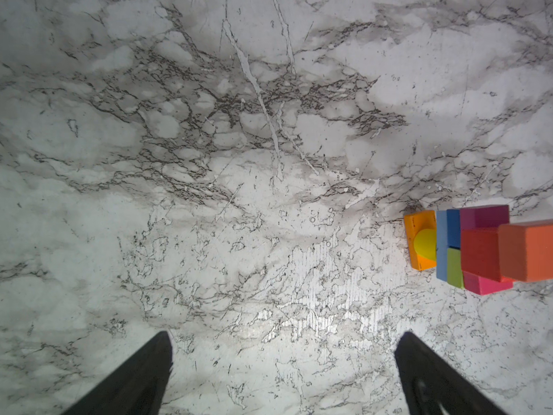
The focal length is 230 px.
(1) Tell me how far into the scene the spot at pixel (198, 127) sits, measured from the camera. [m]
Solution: Around 0.24 metres.
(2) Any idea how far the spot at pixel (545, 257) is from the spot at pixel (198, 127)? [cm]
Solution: ~27 centimetres
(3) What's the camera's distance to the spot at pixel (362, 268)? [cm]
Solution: Maybe 26 centimetres.
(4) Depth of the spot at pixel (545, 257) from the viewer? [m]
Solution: Close to 0.12 metres.
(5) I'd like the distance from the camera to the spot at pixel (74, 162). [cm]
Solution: 23 centimetres.
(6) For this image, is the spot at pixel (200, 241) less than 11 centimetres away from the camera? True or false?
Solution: false
